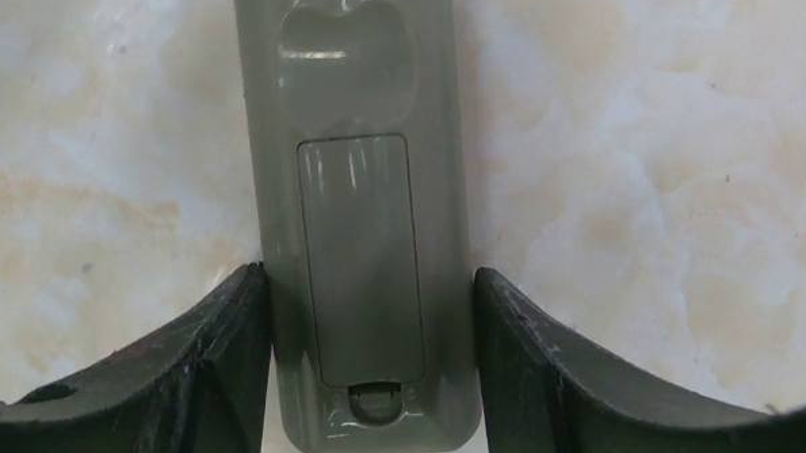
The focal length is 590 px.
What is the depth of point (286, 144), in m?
0.13
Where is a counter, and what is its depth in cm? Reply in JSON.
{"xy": [18, 75], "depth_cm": 14.7}
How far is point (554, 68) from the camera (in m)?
0.15
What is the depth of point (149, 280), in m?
0.15
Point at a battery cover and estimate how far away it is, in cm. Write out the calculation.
Position in the image: (362, 257)
Opposite edges: (350, 139), (375, 383)
Size in the image = √((375 - 350)² + (383 - 139)²) = 245 px
Physical size ≈ 5.5 cm
Distance = focal length × physical size / size in the image = 590 × 5.5 / 245 = 13.2 cm
